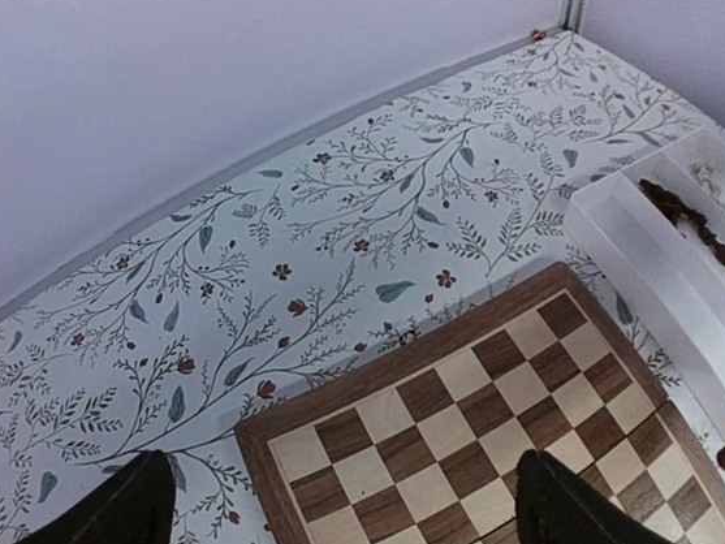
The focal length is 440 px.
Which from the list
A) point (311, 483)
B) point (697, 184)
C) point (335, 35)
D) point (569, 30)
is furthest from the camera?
point (569, 30)

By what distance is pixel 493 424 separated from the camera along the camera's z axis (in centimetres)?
27.6

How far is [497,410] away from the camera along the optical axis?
0.282 m

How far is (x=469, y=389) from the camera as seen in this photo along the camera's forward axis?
0.957 ft

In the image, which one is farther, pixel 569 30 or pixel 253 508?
pixel 569 30

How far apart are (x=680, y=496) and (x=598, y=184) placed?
0.280m

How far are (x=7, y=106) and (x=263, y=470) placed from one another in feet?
1.233

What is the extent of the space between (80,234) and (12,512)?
0.997 ft

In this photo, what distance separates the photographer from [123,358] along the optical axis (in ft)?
1.146

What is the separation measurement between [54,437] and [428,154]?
46.2 centimetres

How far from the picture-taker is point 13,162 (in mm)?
325

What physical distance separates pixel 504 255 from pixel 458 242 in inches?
1.67

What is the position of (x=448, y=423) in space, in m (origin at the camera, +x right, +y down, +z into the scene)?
(0.057, 0.101, 0.280)

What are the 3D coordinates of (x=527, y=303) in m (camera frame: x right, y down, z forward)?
(0.126, 0.025, 0.323)

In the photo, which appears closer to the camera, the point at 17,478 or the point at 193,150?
the point at 17,478

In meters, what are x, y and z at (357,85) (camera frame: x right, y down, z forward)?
(-0.005, -0.232, 0.520)

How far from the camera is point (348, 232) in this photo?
40.6 cm

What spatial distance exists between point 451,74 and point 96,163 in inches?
17.54

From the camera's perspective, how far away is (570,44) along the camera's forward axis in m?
0.576

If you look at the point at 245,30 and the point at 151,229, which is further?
the point at 151,229

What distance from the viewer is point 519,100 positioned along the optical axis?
0.500 meters

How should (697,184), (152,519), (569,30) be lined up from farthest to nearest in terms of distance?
1. (569,30)
2. (697,184)
3. (152,519)

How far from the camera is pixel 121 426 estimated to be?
31.5 centimetres
